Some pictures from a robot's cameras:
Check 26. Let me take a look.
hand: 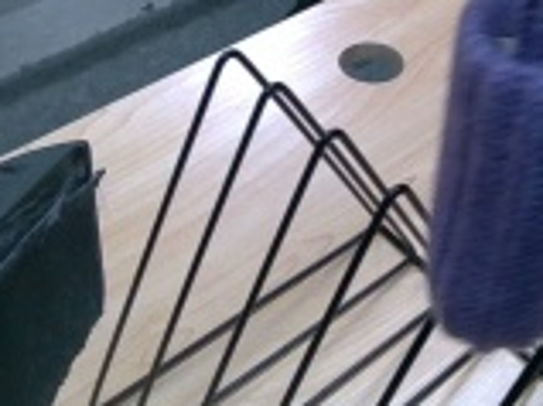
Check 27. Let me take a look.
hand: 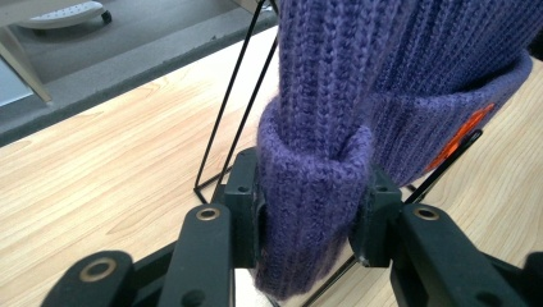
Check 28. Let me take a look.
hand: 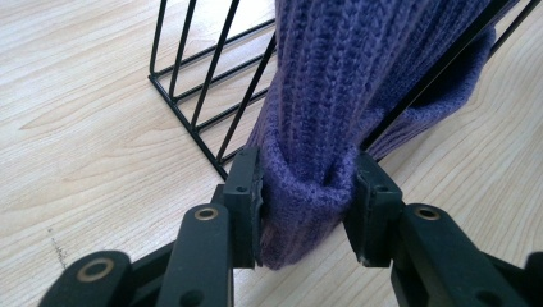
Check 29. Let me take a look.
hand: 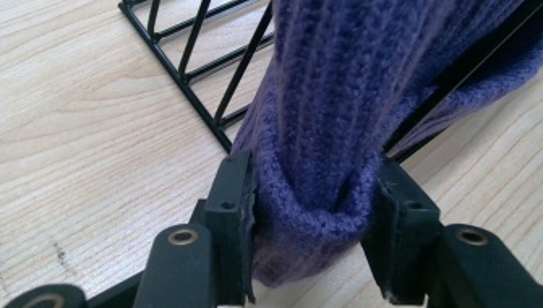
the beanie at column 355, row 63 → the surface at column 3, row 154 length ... 16.2 centimetres
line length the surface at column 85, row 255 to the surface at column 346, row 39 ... 13.2 centimetres
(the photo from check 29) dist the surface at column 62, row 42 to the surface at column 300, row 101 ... 16.9 centimetres
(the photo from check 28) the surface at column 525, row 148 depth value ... 21.2 centimetres
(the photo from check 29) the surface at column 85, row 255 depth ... 13.9 centimetres
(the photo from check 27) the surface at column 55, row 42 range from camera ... 142.2 centimetres
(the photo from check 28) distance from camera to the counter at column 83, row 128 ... 19.5 centimetres
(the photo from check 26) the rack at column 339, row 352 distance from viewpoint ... 39.2 centimetres
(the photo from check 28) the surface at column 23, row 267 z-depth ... 15.3 centimetres
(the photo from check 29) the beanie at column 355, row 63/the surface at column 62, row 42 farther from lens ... the surface at column 62, row 42
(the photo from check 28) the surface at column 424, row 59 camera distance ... 8.1 centimetres
